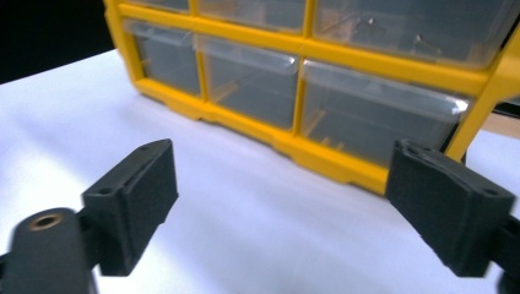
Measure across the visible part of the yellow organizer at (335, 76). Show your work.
Real size ≈ 35.6 cm
Opposite edges: (150, 96), (514, 96)
Size in the image = 514 − 150 = 364 px
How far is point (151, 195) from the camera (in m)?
0.084
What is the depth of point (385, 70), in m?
0.179
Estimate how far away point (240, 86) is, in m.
0.271
